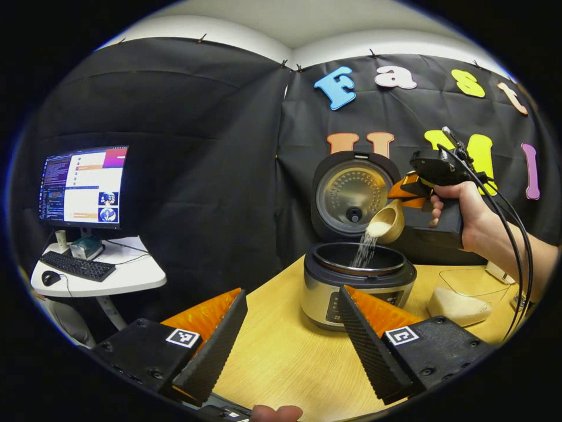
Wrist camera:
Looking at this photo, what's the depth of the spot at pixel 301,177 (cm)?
Roughly 87.6 centimeters.
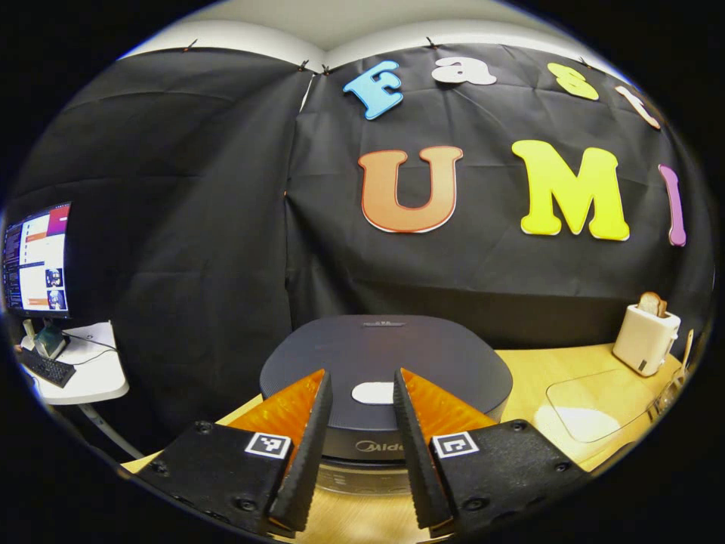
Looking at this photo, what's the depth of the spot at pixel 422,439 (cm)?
Roughly 6.6 centimeters.
